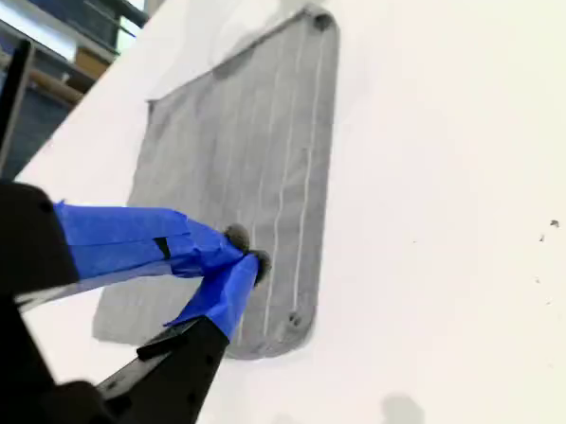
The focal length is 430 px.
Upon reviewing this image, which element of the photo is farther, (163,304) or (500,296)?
(163,304)

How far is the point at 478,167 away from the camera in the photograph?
0.731 feet

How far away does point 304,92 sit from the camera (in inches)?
12.59

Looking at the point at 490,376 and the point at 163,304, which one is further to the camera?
the point at 163,304

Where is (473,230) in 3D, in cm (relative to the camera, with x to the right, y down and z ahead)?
(9.5, 0.9, 21.5)

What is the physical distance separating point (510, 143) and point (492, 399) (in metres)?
0.122

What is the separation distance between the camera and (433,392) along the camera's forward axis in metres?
0.204

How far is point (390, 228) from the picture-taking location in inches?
9.63

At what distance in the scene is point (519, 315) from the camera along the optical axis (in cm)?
19.0

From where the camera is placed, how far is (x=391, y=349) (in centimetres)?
22.4

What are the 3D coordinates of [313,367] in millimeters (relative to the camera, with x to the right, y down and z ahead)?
(17, 89, 244)

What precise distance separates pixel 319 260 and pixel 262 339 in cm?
6.2

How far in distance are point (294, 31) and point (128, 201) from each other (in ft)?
0.818

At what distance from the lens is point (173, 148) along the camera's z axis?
0.429 m

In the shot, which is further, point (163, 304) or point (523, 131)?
point (163, 304)

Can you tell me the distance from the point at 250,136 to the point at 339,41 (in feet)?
0.324

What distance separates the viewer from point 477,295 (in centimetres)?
20.4

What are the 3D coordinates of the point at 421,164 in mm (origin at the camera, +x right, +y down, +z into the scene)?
(79, -27, 245)

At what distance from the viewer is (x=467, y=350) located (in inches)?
7.86

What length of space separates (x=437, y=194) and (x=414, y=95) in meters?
0.069

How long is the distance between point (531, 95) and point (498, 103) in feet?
0.051
